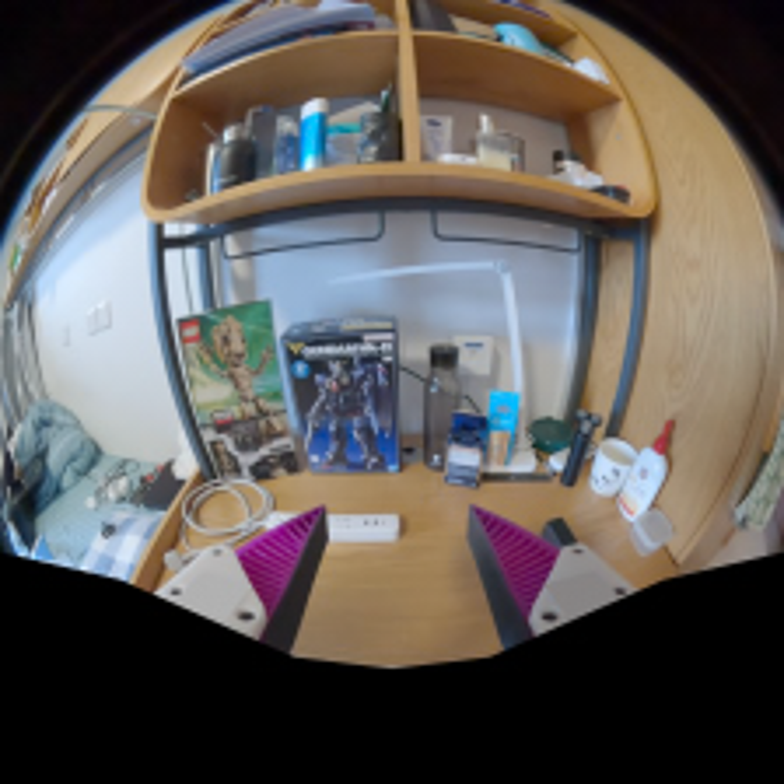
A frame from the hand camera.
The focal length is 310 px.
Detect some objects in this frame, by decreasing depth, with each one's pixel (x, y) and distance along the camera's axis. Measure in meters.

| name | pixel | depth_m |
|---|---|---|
| white desk lamp | [523, 460] | 0.593 |
| dark transparent bottle | [442, 390] | 0.550 |
| small blue box | [467, 439] | 0.527 |
| blue robot model box | [341, 376] | 0.516 |
| black mini tripod | [586, 421] | 0.470 |
| white power strip | [341, 526] | 0.459 |
| white cup | [614, 460] | 0.457 |

